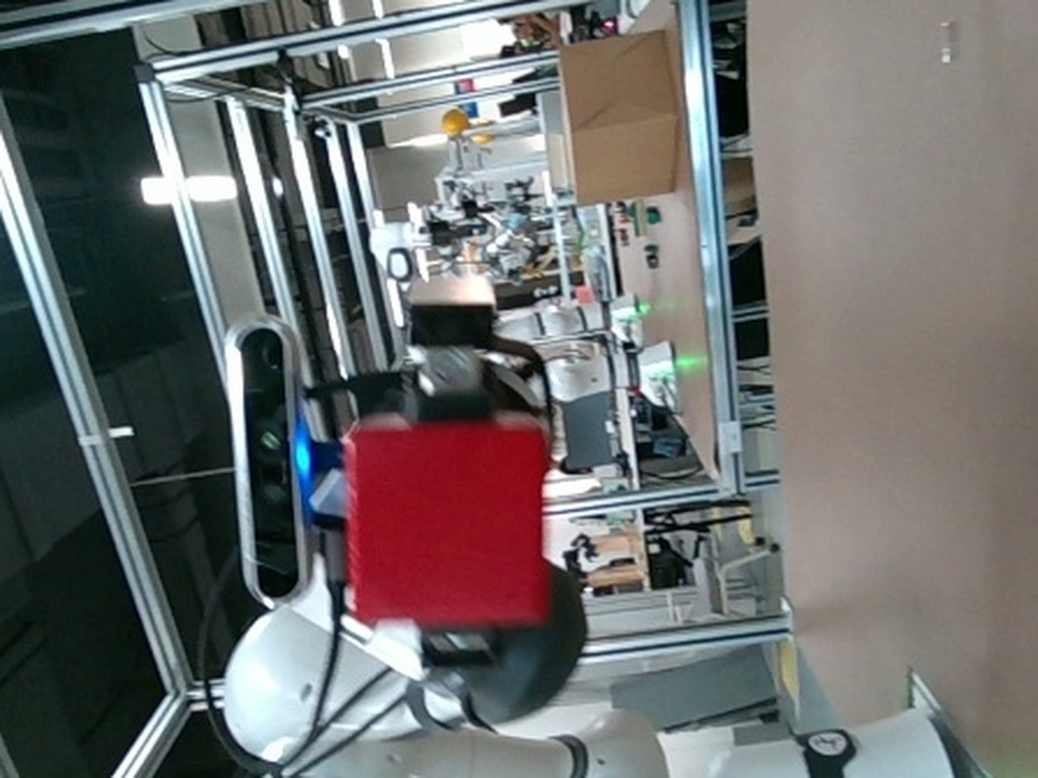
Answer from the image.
How far back from the lens is the red block at (446, 496)?
=> 28.8 cm from the camera.
How broad is the red block at (446, 496)?
=> Roughly 6.2 cm.
